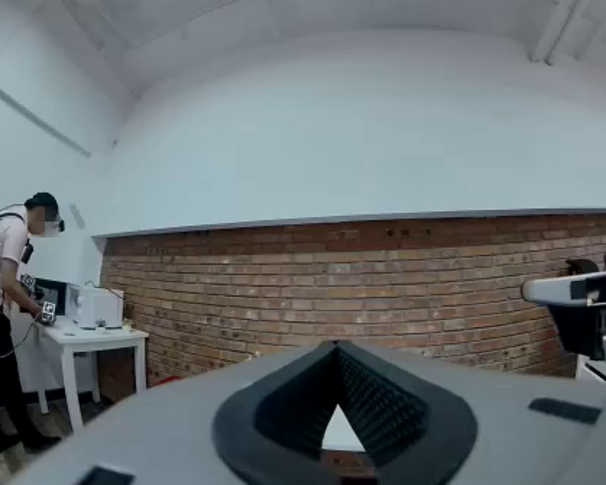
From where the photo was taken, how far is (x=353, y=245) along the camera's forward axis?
1.063 m

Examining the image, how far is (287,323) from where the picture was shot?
1062 mm

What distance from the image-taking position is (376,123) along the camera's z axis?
3.331 feet

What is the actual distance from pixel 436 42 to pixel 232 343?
2.381 metres

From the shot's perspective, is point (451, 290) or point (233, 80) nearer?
point (451, 290)

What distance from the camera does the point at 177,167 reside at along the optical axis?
1.362 meters

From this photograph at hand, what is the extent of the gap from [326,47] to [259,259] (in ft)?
5.281

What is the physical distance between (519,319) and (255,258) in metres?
1.414

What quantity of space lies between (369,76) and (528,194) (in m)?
1.149

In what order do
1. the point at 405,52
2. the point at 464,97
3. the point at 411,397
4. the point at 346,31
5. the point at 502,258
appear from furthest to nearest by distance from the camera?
the point at 346,31 > the point at 405,52 > the point at 464,97 > the point at 502,258 > the point at 411,397

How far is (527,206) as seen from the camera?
71.6 centimetres

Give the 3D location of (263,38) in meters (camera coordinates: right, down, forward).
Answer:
(-0.396, -1.755, 1.452)

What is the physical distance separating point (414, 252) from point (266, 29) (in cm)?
207.9

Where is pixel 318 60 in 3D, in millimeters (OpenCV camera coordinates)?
(79, -1296, 1257)

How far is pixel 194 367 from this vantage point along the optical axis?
114.2 centimetres

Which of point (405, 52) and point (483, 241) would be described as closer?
point (483, 241)

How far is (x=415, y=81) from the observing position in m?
1.005

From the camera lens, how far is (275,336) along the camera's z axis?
1.063 m

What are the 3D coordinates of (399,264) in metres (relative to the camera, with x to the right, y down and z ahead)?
(0.461, 0.109, 0.978)

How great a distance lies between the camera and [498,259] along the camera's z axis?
83.3 cm

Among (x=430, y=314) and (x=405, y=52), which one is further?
(x=405, y=52)

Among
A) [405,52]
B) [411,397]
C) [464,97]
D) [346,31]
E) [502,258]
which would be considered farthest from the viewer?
[346,31]

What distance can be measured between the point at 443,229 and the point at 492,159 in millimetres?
449
